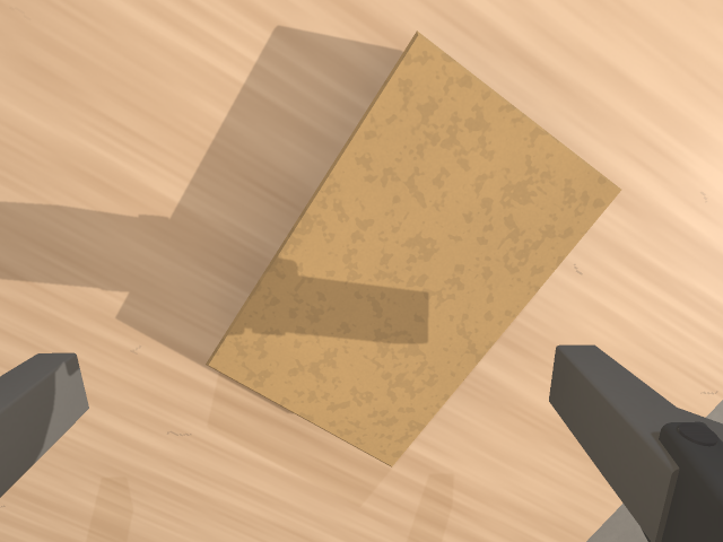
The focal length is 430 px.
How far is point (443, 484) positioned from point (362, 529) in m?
0.037

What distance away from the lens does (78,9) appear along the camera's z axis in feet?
0.374

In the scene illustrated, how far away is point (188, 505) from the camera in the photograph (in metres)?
0.162

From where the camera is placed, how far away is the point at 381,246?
110 mm

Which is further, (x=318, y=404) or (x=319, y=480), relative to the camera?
(x=319, y=480)

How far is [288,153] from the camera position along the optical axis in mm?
126

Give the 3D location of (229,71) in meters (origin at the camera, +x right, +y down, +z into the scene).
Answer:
(-0.037, -0.055, 0.119)

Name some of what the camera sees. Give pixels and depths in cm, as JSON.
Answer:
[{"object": "box", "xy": [411, 256], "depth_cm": 11.1}]

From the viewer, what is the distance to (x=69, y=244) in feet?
0.434

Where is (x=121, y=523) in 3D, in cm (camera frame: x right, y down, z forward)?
(-9.2, 9.6, 16.4)

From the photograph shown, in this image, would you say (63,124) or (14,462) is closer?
(14,462)

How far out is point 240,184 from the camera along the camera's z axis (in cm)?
12.8

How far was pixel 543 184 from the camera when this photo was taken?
0.106 metres

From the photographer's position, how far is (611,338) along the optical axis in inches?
5.69

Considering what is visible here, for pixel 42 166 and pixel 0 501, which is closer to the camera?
pixel 42 166

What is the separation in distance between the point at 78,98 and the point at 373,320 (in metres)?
0.103

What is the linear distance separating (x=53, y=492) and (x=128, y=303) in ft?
0.278

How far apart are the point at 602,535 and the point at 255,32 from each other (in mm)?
1679
